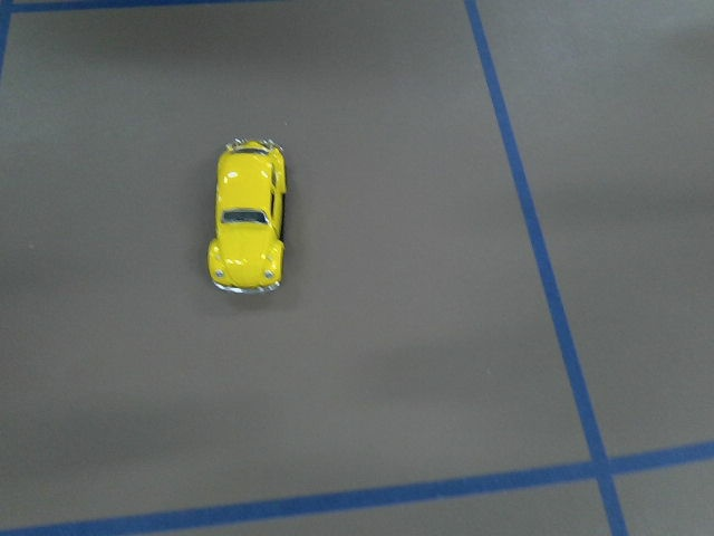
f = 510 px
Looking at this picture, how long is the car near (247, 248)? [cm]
10.8 cm.

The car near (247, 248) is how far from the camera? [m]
0.333 m.

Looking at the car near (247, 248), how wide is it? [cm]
4.4 cm.

